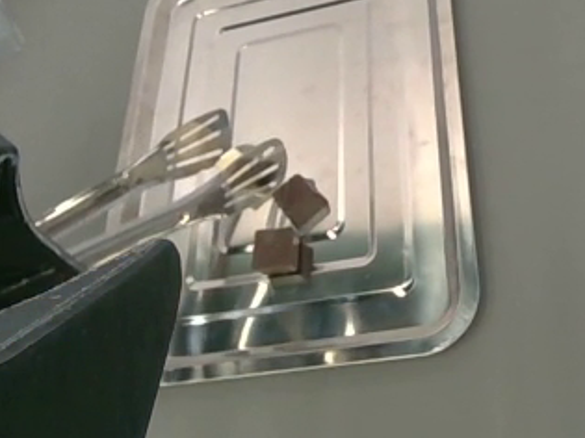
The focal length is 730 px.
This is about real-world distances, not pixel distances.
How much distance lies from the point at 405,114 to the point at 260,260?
13.7 centimetres

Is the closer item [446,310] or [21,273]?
[21,273]

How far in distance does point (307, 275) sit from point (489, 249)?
115 mm

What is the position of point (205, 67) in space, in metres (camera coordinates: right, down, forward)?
(-0.067, -0.119, 0.580)

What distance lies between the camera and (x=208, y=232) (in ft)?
1.678

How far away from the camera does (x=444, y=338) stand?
1.329 ft

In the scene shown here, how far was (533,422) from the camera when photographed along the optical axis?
0.374 m

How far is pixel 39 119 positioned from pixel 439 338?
393 mm

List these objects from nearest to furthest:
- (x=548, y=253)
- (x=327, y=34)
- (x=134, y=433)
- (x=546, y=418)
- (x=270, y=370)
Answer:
(x=134, y=433)
(x=546, y=418)
(x=548, y=253)
(x=270, y=370)
(x=327, y=34)

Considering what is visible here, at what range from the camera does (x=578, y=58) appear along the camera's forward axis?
0.449 metres

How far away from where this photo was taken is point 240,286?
0.484 metres

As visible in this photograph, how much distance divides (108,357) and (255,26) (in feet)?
1.605

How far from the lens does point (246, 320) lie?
47.1 centimetres

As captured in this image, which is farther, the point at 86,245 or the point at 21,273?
the point at 86,245

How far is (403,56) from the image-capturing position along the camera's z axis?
50.7cm

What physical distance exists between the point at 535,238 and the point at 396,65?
0.167 meters

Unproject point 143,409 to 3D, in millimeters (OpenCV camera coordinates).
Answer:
(-26, 33, 138)

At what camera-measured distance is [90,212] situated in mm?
491

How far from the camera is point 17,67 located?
2.204 feet

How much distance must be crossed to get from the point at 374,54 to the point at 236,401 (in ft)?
0.830

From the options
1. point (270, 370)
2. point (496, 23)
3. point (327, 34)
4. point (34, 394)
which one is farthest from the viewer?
point (327, 34)

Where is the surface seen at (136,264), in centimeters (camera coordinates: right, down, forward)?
(-2.6, 0.8, 13.3)

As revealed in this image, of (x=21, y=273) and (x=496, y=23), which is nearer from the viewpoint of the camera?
(x=21, y=273)
